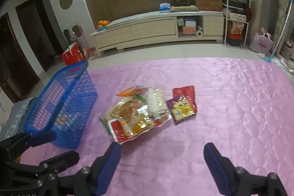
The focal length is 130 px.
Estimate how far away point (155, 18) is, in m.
1.20
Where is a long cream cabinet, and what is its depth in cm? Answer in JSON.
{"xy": [157, 26], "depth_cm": 127.9}
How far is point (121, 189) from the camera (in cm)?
21.8
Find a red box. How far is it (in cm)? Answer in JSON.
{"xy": [71, 54], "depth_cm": 124.0}
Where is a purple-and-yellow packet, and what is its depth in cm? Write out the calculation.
Pixel: (182, 109)
Opposite edges: (171, 112), (189, 103)
Apparent size = √((189 - 171)² + (112 - 103)²) = 20 px
Real size ≈ 5.0 cm
Depth = focal length · real size / apparent size = 130 · 5.0 / 20 = 32.5 cm
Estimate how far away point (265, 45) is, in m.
1.05
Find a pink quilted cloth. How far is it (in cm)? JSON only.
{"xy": [236, 114], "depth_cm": 28.6}
